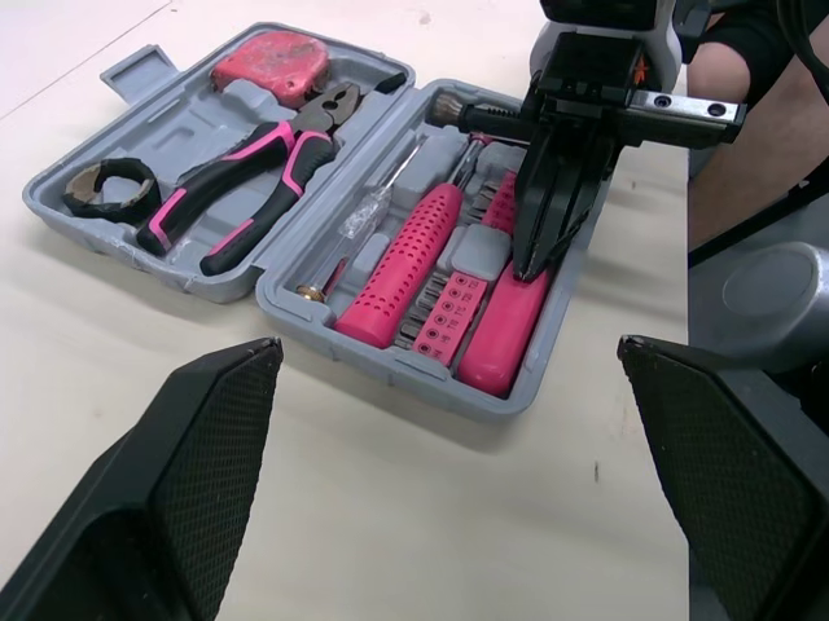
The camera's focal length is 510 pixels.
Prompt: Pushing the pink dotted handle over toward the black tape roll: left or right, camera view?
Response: left

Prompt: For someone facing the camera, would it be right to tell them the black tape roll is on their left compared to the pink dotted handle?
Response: no

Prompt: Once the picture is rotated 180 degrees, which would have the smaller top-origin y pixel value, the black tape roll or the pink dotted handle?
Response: the pink dotted handle

